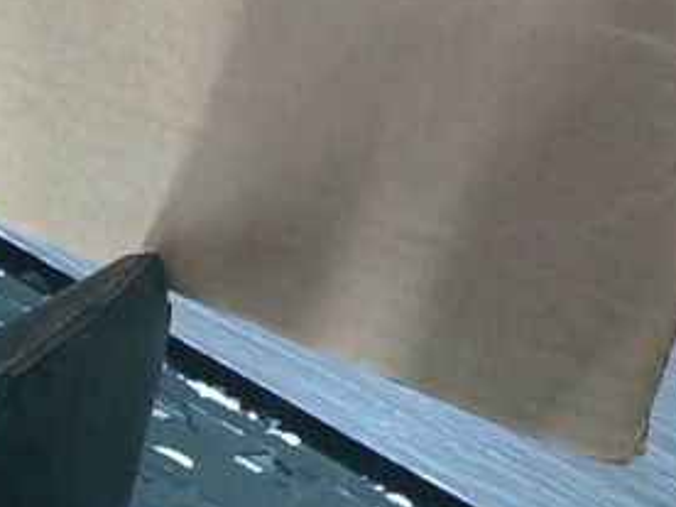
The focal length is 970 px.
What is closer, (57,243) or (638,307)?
(638,307)

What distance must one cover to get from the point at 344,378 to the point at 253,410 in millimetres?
34

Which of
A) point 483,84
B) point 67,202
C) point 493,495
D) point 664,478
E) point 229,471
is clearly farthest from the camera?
point 229,471

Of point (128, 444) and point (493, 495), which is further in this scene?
point (493, 495)

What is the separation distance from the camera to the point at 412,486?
0.284m

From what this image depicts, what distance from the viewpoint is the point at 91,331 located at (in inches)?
4.83

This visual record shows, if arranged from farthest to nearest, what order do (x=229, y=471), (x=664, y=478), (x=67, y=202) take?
(x=229, y=471)
(x=664, y=478)
(x=67, y=202)

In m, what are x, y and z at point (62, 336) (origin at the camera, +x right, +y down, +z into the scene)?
(-0.031, 0.009, 0.114)

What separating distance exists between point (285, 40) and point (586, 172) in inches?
1.83

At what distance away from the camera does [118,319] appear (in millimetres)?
133

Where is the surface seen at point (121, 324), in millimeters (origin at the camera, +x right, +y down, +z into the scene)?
(-29, 9, 135)

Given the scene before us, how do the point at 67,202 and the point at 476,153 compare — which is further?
the point at 67,202

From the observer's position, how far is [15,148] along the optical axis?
155 millimetres

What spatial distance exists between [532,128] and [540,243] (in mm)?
17

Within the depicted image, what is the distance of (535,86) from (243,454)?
0.200 m

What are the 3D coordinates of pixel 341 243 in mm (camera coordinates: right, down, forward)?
(1, -2, 143)

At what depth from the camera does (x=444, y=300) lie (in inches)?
5.55

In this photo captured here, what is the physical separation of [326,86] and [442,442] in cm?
15.9

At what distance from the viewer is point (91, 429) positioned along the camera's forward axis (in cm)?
12.4

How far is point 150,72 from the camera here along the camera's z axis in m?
0.144

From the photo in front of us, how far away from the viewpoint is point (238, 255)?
0.148 metres

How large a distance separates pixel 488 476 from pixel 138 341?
156 millimetres

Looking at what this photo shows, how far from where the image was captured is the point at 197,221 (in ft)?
0.487
